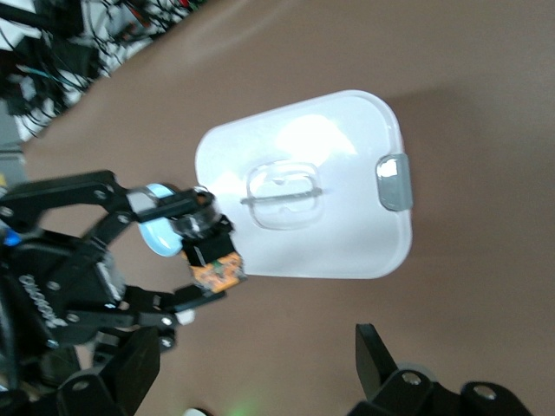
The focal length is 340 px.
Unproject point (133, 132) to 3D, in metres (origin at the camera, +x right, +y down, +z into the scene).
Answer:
(-0.383, -0.204, 0.880)

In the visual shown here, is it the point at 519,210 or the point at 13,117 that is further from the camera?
the point at 13,117

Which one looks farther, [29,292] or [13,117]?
[13,117]

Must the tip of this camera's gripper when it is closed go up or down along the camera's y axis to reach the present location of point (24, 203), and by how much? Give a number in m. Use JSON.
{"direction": "up", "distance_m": 0.064}

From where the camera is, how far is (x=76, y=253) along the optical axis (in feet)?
0.84

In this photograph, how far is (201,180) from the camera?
1.814ft

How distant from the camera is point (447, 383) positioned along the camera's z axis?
1.781ft

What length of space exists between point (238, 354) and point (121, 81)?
0.75 m

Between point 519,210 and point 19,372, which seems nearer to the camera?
point 19,372

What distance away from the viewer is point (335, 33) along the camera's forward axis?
1.817 feet

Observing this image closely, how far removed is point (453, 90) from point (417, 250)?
246mm

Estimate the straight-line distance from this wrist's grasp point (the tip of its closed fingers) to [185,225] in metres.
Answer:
0.14

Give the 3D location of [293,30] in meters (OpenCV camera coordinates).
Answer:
(0.025, -0.317, 0.592)

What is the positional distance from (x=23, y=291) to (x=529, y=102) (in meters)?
0.59

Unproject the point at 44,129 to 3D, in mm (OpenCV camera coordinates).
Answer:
(-808, -275, 1144)

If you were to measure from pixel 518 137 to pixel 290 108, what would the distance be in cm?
30.8

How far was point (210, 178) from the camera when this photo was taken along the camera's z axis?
0.54 m

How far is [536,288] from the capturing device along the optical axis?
1.509 ft

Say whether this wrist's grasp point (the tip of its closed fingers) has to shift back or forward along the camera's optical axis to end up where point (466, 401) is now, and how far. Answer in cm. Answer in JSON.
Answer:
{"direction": "back", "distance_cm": 6.9}

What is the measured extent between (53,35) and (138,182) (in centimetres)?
52.0

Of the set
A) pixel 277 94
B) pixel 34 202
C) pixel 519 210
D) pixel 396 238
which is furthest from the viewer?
pixel 277 94

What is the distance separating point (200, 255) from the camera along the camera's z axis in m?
0.29

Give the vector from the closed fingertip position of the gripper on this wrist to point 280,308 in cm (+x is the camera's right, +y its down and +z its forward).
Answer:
(1.3, 14.7, 53.9)

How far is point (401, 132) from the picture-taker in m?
0.52

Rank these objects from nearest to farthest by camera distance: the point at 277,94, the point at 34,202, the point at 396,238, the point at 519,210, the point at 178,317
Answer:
1. the point at 34,202
2. the point at 178,317
3. the point at 396,238
4. the point at 519,210
5. the point at 277,94

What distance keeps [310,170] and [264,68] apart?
296mm

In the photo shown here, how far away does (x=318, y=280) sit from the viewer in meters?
0.64
